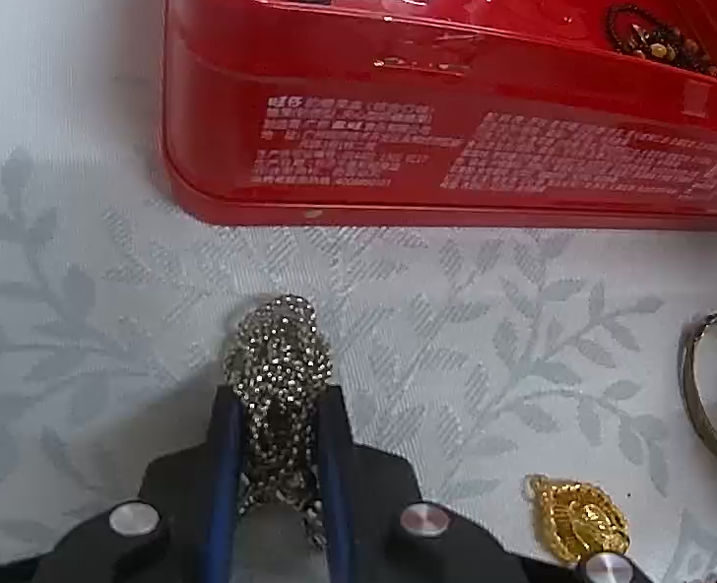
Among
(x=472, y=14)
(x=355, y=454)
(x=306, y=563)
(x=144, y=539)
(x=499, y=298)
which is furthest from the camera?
(x=472, y=14)

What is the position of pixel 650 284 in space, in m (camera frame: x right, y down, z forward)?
(0.092, -0.001, 0.175)

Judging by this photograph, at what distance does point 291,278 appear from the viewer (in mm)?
141

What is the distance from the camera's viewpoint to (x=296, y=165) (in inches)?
4.84

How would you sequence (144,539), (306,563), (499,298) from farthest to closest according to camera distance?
(499,298) → (306,563) → (144,539)

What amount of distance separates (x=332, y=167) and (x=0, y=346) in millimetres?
83

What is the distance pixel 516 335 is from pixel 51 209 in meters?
0.12

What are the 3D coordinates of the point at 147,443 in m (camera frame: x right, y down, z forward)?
(-0.043, 0.032, 0.117)

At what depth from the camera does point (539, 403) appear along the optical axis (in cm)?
14.7

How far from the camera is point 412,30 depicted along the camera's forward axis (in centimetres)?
9.1

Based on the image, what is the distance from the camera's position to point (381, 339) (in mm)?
142

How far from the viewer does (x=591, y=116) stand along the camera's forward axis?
0.396ft

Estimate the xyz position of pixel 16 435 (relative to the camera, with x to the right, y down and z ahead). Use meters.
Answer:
(-0.070, 0.031, 0.110)

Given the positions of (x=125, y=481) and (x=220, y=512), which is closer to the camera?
(x=220, y=512)

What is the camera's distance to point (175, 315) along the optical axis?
0.13m

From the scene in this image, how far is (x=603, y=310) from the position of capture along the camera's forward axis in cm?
16.5

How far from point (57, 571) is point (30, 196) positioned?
0.10 metres

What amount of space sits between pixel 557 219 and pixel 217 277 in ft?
0.31

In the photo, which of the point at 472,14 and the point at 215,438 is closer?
the point at 215,438

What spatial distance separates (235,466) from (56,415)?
1.87 inches

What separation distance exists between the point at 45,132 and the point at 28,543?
101 millimetres

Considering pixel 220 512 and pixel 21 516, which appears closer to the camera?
pixel 220 512

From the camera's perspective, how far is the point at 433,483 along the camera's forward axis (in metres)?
0.13
